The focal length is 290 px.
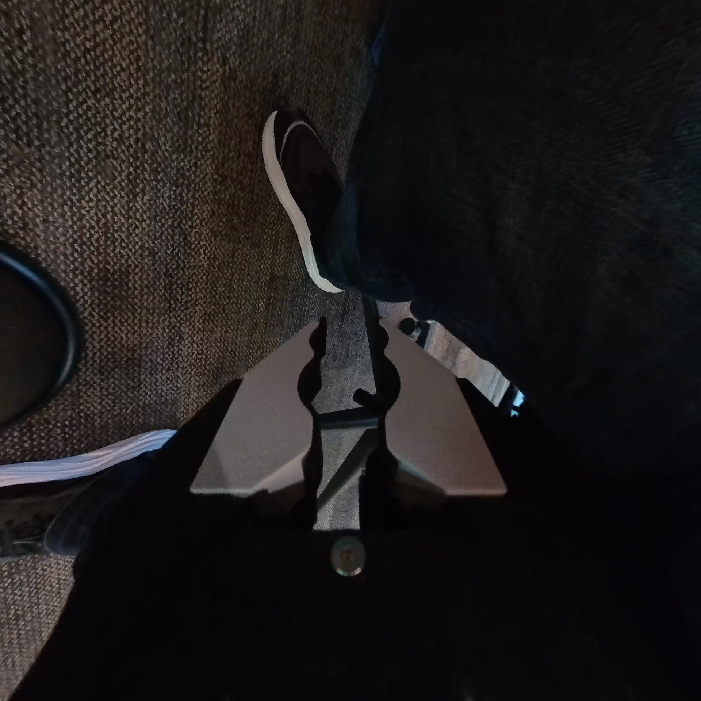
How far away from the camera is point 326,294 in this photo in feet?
2.251

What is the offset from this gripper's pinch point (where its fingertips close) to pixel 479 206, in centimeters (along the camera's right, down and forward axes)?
(8.4, -7.8, 4.0)

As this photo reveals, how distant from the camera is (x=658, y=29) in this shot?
118 mm

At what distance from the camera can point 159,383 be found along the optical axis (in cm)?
47.7

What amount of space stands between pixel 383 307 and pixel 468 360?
99.9 centimetres

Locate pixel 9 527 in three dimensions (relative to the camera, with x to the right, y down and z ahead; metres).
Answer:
(-0.387, 0.201, 0.334)

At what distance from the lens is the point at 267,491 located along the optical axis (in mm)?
64

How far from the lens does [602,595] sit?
48mm

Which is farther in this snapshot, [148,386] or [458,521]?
[148,386]

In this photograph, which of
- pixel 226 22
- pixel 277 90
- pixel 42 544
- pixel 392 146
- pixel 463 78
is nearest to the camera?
pixel 463 78

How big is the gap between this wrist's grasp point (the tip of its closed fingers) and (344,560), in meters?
0.113

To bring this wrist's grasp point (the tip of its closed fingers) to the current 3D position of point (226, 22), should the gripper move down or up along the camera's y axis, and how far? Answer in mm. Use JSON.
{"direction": "up", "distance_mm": 420}

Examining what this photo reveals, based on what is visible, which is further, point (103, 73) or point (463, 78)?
point (103, 73)

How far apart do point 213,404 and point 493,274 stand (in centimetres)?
18.7

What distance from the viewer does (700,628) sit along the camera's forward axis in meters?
0.112

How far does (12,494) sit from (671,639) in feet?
1.937

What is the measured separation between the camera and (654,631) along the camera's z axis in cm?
11.7

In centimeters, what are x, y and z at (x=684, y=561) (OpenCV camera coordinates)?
(13.9, 8.8, 12.3)

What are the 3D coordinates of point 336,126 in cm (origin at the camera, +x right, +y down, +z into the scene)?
(-2.8, -42.8, 56.1)

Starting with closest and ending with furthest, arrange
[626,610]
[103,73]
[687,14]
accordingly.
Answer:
[626,610] → [687,14] → [103,73]

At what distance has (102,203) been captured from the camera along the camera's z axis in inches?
14.10

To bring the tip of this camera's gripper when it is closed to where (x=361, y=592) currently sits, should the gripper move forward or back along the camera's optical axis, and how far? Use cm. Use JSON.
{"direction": "back", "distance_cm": 10.7}

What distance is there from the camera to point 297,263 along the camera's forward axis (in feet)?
1.965

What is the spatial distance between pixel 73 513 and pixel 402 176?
519 millimetres

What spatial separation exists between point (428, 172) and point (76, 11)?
40.8cm

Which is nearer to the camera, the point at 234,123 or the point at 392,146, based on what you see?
the point at 392,146

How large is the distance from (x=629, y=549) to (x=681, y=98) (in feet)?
0.650
